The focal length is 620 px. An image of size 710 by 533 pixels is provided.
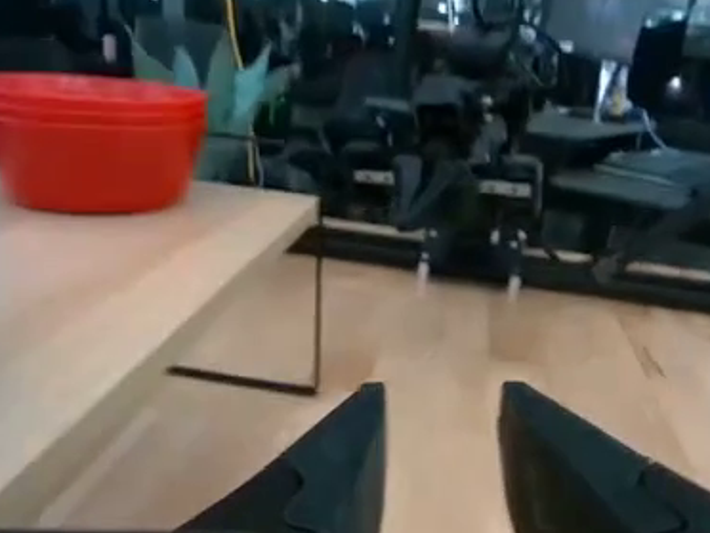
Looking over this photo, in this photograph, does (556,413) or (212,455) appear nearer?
(556,413)

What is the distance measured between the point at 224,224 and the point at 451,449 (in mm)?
207

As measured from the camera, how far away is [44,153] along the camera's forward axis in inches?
12.39

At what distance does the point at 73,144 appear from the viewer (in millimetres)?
312

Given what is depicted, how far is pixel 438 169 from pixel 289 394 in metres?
0.24

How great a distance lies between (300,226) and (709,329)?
531 mm

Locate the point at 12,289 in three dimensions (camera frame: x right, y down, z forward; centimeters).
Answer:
(-12.7, 0.9, 23.3)

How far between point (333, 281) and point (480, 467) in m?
0.33

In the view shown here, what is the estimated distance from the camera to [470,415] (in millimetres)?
446

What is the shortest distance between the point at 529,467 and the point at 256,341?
45.6 cm

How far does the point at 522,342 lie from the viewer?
58.5cm

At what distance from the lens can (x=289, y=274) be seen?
67.1 centimetres

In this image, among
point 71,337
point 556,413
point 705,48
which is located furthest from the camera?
point 705,48

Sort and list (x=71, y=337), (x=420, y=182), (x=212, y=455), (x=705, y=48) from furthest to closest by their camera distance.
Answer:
(x=705, y=48) > (x=420, y=182) > (x=212, y=455) > (x=71, y=337)

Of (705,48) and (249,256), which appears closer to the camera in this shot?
(249,256)

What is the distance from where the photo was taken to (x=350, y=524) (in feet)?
0.21

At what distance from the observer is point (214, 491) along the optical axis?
347 millimetres

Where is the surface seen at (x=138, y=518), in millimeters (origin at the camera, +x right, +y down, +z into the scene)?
(-114, 133, 324)

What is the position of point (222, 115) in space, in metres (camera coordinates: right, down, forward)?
(-0.144, -0.164, 0.692)

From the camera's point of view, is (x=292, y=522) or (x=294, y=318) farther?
(x=294, y=318)

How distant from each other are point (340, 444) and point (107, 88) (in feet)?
1.26

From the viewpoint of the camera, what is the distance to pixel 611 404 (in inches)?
19.11

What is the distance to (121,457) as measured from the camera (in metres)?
0.37
